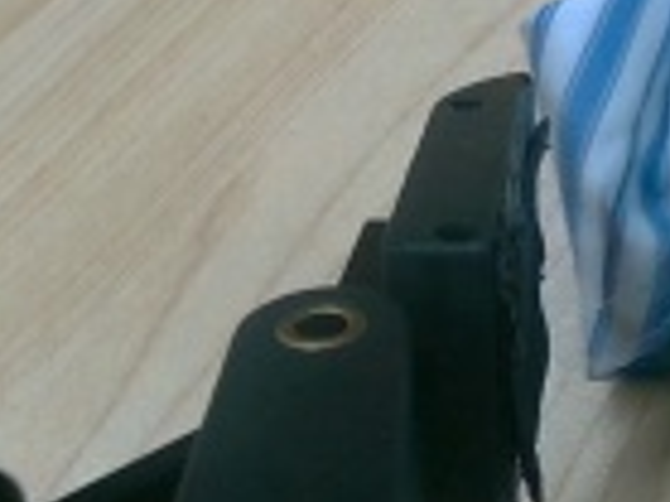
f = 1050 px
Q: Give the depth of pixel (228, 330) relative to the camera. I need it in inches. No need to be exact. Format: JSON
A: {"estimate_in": 6}
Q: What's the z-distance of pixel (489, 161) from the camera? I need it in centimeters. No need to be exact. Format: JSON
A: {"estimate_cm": 9}
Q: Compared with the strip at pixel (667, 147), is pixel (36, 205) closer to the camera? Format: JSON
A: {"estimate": false}
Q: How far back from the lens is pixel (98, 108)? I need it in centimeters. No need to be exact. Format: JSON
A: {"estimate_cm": 18}
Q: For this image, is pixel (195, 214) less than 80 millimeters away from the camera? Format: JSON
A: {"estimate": false}
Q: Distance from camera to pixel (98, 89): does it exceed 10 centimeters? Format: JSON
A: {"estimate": true}
